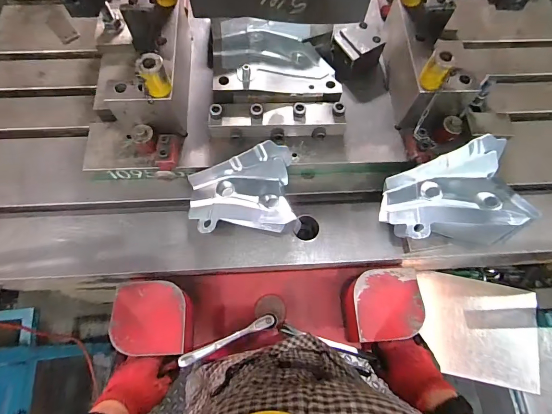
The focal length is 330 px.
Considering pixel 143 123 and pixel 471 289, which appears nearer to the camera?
pixel 143 123

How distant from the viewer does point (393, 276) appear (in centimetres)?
57.7

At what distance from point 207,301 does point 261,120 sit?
353 mm

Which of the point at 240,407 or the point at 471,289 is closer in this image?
the point at 240,407

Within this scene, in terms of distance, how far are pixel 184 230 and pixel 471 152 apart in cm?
51.5

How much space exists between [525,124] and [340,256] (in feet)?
1.709

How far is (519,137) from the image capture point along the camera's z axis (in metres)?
0.734

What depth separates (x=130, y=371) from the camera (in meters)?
0.475

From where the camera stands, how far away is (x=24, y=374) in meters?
0.787

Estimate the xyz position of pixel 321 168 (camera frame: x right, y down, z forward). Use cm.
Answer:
(9.0, -7.6, 65.7)

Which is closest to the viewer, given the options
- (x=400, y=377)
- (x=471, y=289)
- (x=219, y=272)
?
(x=400, y=377)

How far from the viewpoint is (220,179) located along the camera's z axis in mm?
608

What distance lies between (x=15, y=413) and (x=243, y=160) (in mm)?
791

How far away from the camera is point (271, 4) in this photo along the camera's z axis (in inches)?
16.71

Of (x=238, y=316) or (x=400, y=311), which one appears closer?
(x=400, y=311)

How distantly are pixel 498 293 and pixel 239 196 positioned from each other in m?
0.685

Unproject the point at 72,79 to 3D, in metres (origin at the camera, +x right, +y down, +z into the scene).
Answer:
(-0.458, -0.286, 0.739)

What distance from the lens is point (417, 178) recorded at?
57.2 cm

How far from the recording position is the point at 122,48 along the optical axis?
67.5 cm

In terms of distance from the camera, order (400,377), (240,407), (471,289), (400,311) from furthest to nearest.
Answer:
(471,289) → (400,311) → (400,377) → (240,407)

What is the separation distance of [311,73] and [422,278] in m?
0.570

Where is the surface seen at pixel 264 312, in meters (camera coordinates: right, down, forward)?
(-0.021, 0.189, 0.590)

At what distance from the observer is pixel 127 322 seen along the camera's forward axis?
1.721 feet
